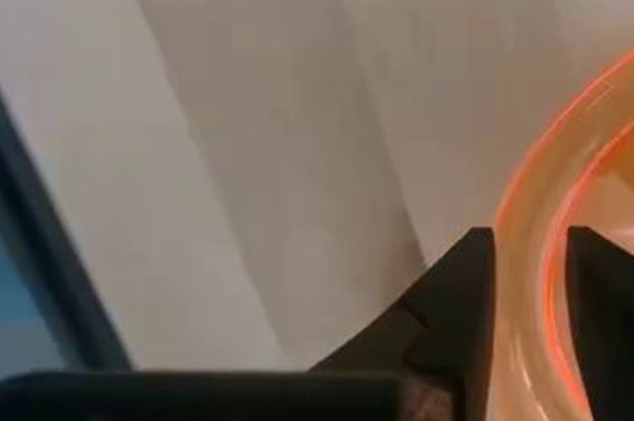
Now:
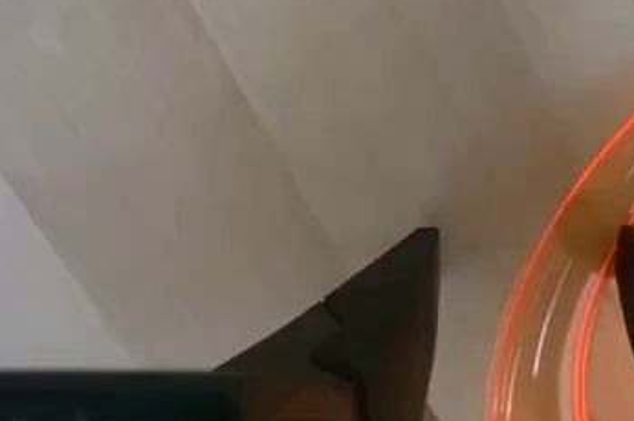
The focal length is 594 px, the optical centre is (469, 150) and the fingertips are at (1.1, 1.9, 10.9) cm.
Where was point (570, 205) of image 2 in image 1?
[559, 126]
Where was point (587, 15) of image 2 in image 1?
out of view
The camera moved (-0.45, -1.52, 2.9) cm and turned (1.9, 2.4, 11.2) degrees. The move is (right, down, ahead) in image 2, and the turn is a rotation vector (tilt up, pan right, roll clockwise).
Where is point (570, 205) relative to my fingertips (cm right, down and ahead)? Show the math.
Same point in image 1: (559, 126)
Lens distortion: small
Corrected for the turn = (559, 126) rotated by (-1.9, -2.4, -11.2) degrees = (529, 131)
Disparity in y = 131 − 205 = -74 px
Pixels from centre = 131 − 150 = -19 px
Depth = (focal length × move down − pixels from centre × move ahead) ÷ disparity = (594 × (-1.52) − (-19) × 2.9) ÷ (-74) = (-902.88 − (-55.1)) ÷ (-74) = -847.78 ÷ (-74) = 11.5 cm
Right of the camera = (x − centre x) × depth ÷ focal length = (570 − 469) × 11.5 ÷ 594 = 2.0 cm
Down from the camera = (y − centre y) × depth ÷ focal length = (205 − 150) × 11.5 ÷ 594 = 1.1 cm
Offset = (right, down, depth) − fingertips = (2.0, 1.1, 11.5) − (1.1, 1.9, 10.9) = (0.9, -0.8, 0.6) cm
Is that point where the fingertips would close? maybe
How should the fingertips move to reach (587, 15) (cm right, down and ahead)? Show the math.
Same point in image 1: out of view, so can't triangulate
Depth by eye ≈ 10.0 cm
Right of the camera = (x − centre x) × depth ÷ focal length = (587 − 469) × 10.0 ÷ 594 = 2.0 cm
Down from the camera = (y − centre y) × depth ÷ focal length = (15 − 150) × 10.0 ÷ 594 = -2.3 cm
Offset = (right, down, depth) − fingertips = (2.0, -2.3, 10.0) − (1.1, 1.9, 10.9) = (0.9, -4.2, -0.9) cm
Is that point where the fingertips would close? no
